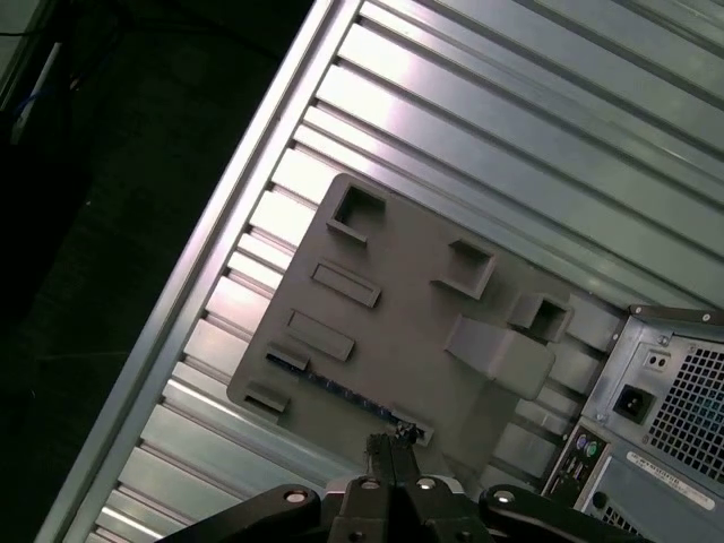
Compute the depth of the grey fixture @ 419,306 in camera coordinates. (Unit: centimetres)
36 cm.

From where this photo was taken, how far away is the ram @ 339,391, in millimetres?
354 mm.

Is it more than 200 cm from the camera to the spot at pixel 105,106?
No.

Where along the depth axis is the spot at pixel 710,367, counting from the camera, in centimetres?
28 cm.

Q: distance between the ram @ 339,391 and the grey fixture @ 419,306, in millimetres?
93 mm.

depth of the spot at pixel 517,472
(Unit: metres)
0.37 m.

